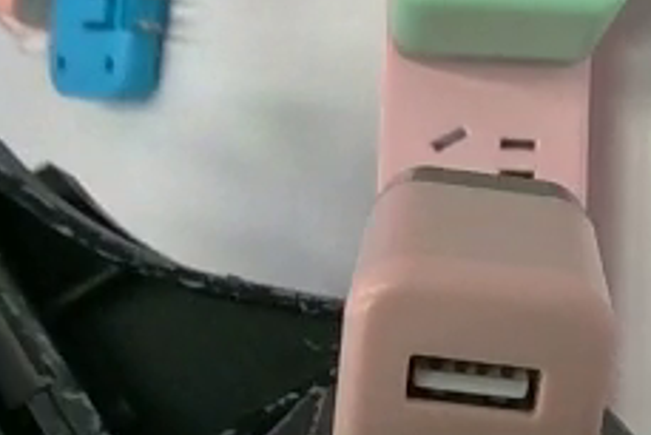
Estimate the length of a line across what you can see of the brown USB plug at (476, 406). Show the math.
Real span ≈ 2.7 cm
Edge pixels: (336, 391), (601, 420)
Span in the image = √((601 - 336)² + (420 - 391)²) = 267 px
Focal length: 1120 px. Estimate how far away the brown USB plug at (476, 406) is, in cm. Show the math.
Distance from the camera = focal length · real span / span in the image = 1120 · 2.7 / 267 = 11.3 cm
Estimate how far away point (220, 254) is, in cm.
36.4
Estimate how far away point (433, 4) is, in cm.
19.2
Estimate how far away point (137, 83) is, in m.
0.393
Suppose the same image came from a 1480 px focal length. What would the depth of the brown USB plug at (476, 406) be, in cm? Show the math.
Distance from the camera = focal length · real span / span in the image = 1480 · 2.7 / 267 = 15.0 cm
